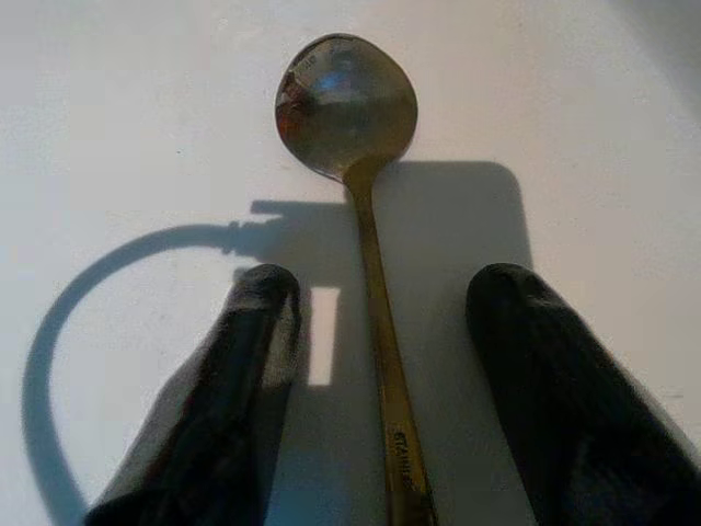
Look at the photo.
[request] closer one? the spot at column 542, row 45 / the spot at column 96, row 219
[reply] the spot at column 96, row 219
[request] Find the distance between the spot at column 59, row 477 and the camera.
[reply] 9.2 cm
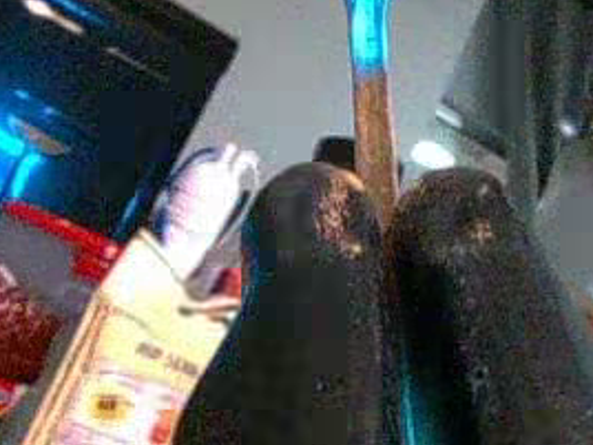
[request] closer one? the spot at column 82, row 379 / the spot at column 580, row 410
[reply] the spot at column 580, row 410
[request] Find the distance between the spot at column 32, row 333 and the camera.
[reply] 66.6 cm
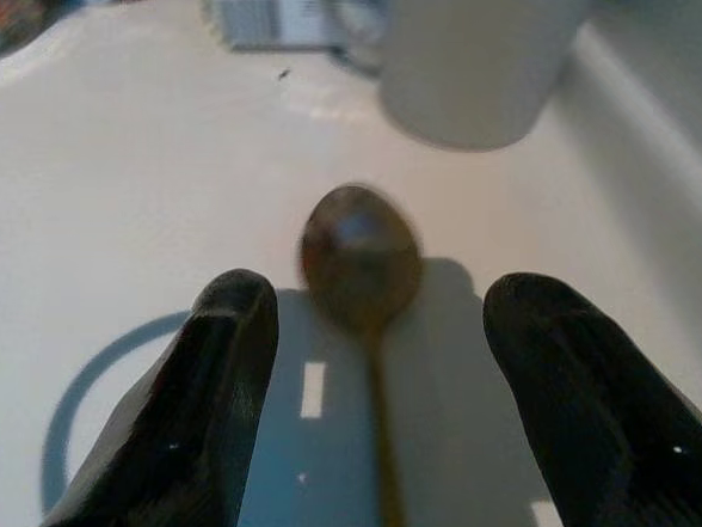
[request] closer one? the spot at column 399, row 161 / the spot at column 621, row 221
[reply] the spot at column 621, row 221
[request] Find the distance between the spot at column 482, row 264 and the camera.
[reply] 16.6 cm
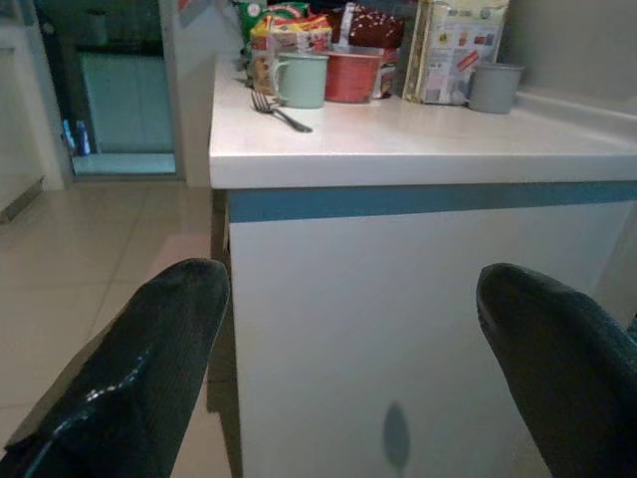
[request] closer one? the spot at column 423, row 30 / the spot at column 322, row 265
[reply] the spot at column 322, row 265
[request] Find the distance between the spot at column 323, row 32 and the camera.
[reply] 79.9 cm
